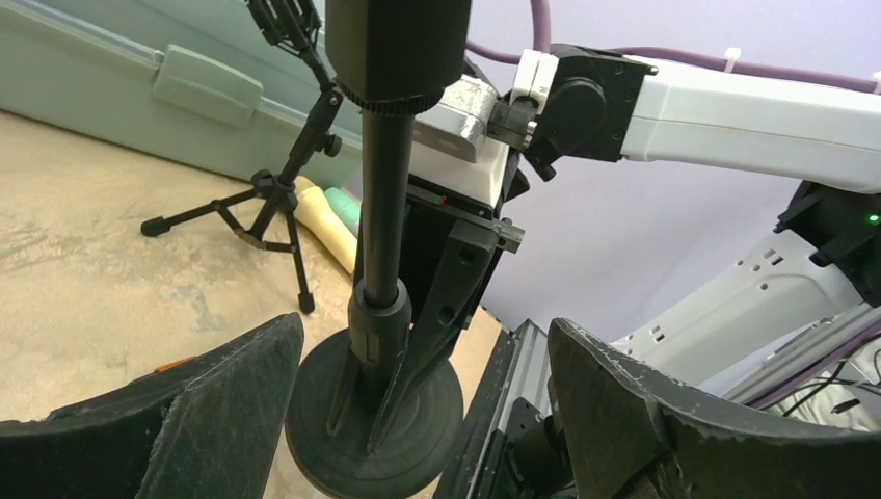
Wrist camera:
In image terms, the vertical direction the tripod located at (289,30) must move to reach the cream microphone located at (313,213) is down.
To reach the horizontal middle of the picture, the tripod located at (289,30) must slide right.
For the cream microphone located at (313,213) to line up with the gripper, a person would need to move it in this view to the right.
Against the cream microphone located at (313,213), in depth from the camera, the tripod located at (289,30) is closer.
